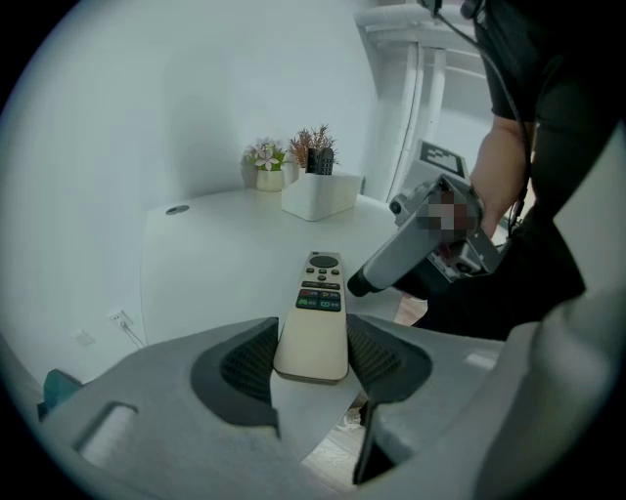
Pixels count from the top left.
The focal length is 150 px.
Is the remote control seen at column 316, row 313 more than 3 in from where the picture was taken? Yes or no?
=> Yes.
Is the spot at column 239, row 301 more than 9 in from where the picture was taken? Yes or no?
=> No.
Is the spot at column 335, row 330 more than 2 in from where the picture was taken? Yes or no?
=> Yes.
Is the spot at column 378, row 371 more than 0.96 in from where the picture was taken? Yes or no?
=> Yes.
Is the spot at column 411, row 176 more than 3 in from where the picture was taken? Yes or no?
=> Yes.
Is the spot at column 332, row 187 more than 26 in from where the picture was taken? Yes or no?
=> No.
